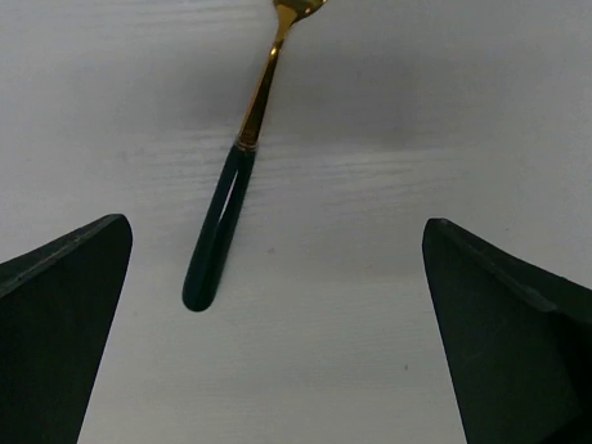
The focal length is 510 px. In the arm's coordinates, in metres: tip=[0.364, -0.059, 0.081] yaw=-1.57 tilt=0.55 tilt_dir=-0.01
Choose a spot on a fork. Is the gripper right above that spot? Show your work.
Fork: pixel (264, 86)
Where the gripper would land: (280, 163)
Gap right in the image ≈ -0.006 m
Gap up in the image ≈ 0.032 m
Image right, in the arm's axes = (cos(yaw), sin(yaw)) = (cos(-1.57), sin(-1.57)) = (0.001, -1.000)
Image up, in the arm's axes = (-sin(yaw), cos(yaw)) = (1.000, 0.001)
Move = gap right · image right + gap up · image up = -0.006 · (0.001, -1.000) + 0.032 · (1.000, 0.001) = (0.032, 0.006) m
Goal = tip + move = (0.364, -0.059) + (0.032, 0.006) = (0.396, -0.053) m
Length of the move = √(0.032² + 0.006²) = 0.033 m
Lined up (within 0.02 m)? 0.033 ≥ 0.02, so no
